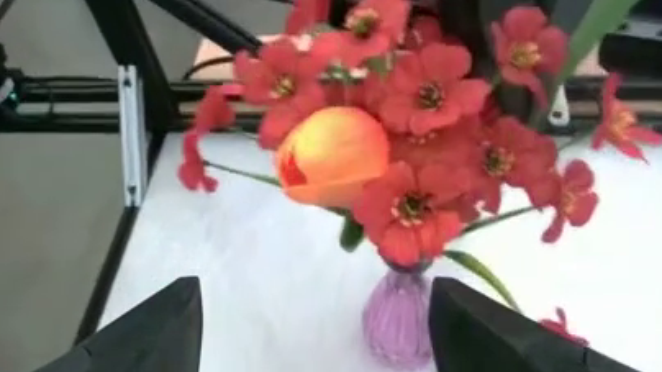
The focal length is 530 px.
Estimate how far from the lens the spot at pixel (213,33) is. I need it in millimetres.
About 519 millimetres.
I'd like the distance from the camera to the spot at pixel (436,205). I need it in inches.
About 8.3 inches.
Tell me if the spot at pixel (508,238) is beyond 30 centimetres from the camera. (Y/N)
Y.
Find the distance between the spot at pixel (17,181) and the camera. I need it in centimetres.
About 173.4 centimetres.
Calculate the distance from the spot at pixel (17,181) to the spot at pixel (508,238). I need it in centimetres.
About 175.4 centimetres.
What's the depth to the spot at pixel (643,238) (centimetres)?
About 50.8 centimetres.
